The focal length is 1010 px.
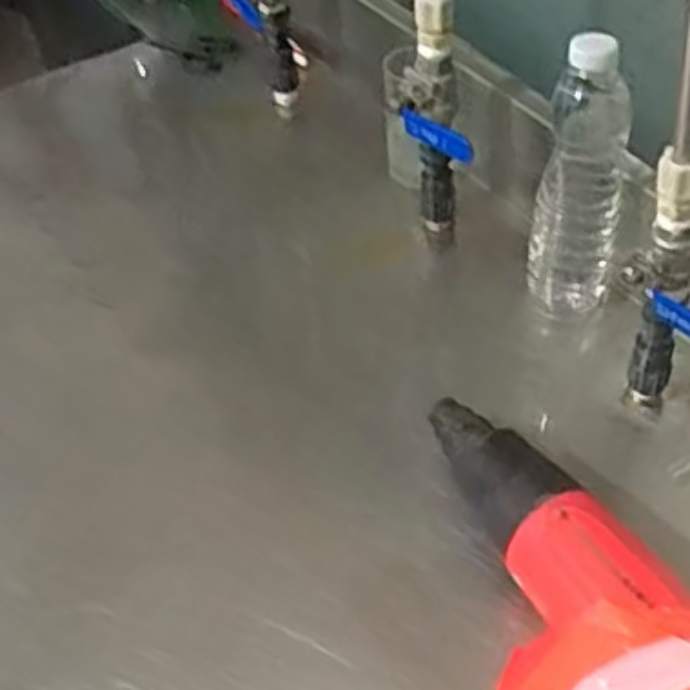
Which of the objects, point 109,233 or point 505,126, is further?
point 109,233

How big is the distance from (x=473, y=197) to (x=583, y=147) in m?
0.22

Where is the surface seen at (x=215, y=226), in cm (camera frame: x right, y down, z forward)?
(-13.4, -12.3, 108.2)

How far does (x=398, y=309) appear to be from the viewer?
3.184 ft

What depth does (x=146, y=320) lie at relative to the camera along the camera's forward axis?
79.2 cm

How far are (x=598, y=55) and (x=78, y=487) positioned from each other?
0.45 m

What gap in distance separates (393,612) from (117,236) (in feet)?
1.79

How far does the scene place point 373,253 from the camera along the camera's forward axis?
100.1cm

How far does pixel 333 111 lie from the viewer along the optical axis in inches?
41.13

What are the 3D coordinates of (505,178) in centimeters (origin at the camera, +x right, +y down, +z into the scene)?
(14.2, -14.6, 89.0)

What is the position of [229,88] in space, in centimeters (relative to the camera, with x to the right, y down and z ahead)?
(-11.9, -26.8, 109.4)

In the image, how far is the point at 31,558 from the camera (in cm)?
66.1

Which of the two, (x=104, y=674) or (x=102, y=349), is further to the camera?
(x=102, y=349)

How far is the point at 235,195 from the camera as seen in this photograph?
3.517ft

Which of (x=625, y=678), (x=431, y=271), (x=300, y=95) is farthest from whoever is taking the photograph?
(x=300, y=95)

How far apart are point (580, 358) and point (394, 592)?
0.881ft

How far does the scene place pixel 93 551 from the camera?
66.5cm

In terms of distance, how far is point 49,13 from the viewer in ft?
4.81

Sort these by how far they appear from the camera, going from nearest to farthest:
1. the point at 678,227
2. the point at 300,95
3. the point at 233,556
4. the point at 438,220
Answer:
1. the point at 678,227
2. the point at 233,556
3. the point at 438,220
4. the point at 300,95

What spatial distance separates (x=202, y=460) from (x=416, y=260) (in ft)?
1.11

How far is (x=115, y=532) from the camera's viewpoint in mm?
673

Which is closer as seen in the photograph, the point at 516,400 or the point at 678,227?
the point at 678,227

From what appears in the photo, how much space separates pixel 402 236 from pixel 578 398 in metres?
0.26
